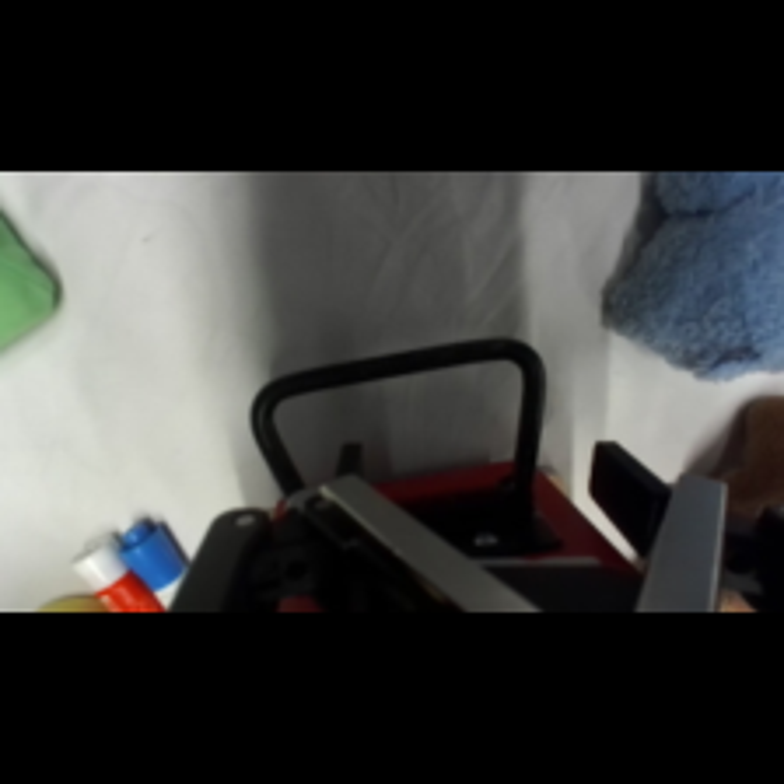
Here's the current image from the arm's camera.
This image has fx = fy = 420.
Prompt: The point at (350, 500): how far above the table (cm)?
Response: It's 9.8 cm up.

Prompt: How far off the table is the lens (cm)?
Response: The camera is at 18.9 cm.

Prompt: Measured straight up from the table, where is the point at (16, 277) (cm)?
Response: It's 1.8 cm up.

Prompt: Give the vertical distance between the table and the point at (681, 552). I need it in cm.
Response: It's 12.5 cm up.

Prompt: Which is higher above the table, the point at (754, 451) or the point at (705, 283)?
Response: It's the point at (705, 283).

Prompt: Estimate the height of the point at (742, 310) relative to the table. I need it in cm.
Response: Its height is 4.9 cm.

